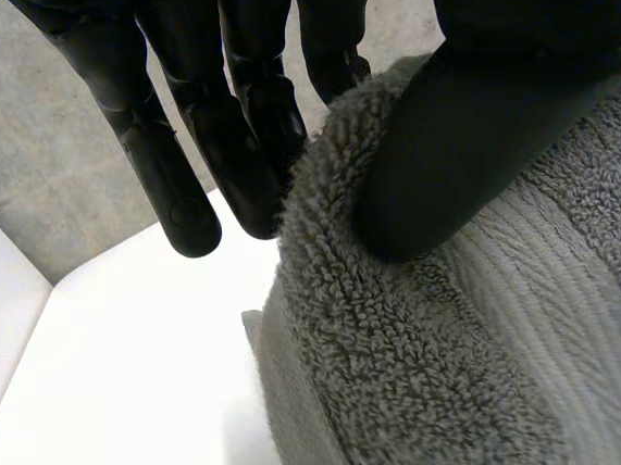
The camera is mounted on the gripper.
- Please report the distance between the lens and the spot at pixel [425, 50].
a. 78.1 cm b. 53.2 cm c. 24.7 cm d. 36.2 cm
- a
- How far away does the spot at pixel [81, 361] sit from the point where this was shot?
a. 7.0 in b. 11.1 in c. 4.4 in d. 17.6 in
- d
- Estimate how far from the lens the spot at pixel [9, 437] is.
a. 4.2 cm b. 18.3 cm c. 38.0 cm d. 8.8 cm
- c
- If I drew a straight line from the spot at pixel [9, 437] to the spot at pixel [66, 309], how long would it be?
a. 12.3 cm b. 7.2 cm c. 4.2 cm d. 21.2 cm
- d
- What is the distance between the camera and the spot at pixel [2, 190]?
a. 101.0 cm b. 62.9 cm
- b
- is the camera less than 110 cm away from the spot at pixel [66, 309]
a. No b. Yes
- b
